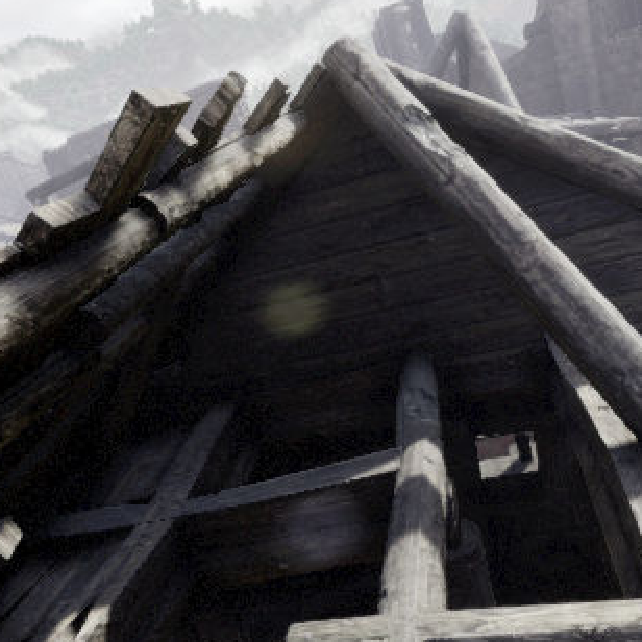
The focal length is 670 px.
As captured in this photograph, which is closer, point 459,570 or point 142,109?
point 142,109

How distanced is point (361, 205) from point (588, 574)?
18.6ft

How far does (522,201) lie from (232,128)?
31.4 meters

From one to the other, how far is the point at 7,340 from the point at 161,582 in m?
3.66

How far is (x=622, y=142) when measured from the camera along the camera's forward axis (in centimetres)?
1680

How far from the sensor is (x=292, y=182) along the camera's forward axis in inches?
282

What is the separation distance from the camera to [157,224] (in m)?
3.31

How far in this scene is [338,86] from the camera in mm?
6446

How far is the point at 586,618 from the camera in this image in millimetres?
3205

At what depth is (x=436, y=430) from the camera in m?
5.68

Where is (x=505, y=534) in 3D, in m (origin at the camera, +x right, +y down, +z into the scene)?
(2.39, 2.79, 8.44)

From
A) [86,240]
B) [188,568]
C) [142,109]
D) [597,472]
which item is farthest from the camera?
[188,568]

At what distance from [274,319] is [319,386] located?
93cm

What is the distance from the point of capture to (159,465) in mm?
6841

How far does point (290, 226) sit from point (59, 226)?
505cm

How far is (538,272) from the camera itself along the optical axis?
496 cm

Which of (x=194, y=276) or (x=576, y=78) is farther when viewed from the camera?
(x=576, y=78)

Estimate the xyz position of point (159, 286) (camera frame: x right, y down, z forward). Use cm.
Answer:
(-105, -21, 435)

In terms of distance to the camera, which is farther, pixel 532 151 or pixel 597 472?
pixel 532 151

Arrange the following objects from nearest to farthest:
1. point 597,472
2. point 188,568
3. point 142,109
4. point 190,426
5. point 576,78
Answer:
point 142,109 → point 597,472 → point 188,568 → point 190,426 → point 576,78

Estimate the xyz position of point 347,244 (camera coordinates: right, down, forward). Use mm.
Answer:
(271, -781, 7330)

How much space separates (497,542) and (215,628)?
4.27 meters

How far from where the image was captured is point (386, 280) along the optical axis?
290 inches
